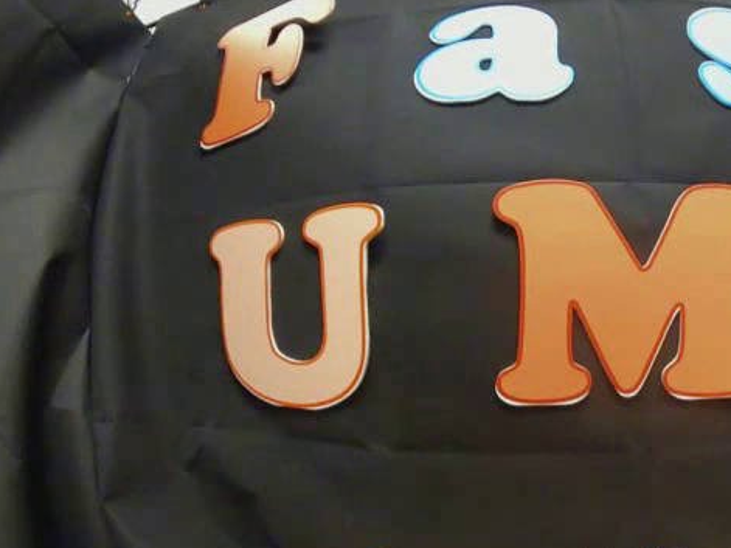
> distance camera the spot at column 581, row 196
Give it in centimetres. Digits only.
58.5
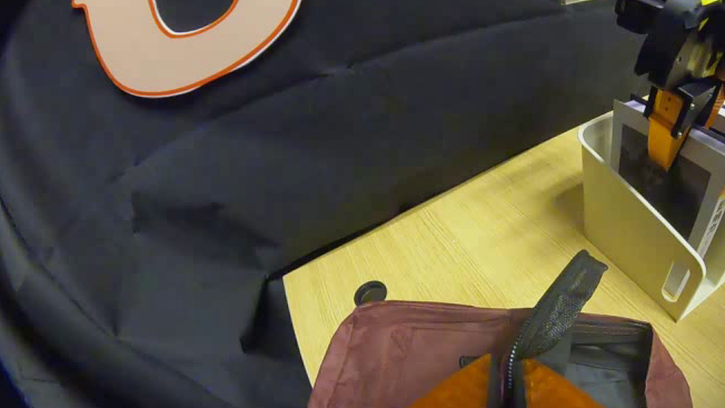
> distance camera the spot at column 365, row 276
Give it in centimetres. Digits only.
55.9
